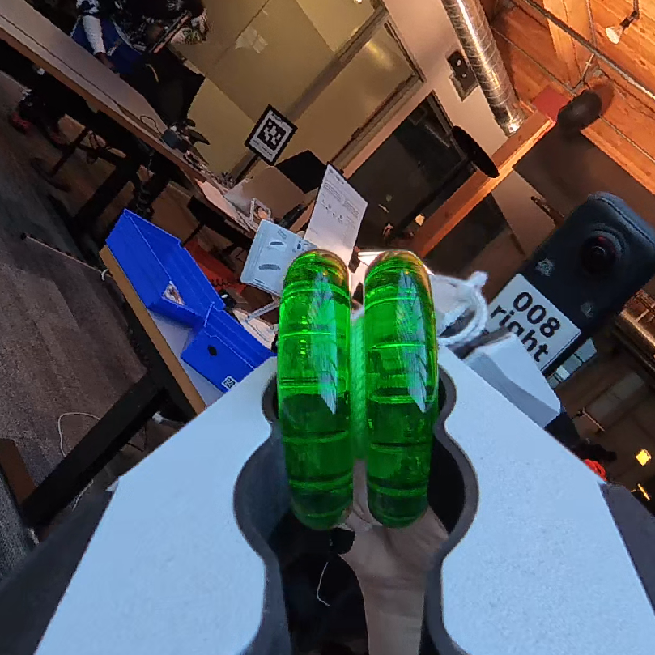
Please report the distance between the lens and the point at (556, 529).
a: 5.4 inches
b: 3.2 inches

b

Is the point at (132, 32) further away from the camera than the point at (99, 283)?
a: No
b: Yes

b

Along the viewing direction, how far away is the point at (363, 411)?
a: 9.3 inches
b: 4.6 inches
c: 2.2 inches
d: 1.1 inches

b

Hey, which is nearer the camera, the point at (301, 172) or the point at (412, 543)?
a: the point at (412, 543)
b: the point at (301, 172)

a

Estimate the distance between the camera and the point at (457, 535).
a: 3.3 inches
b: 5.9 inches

a

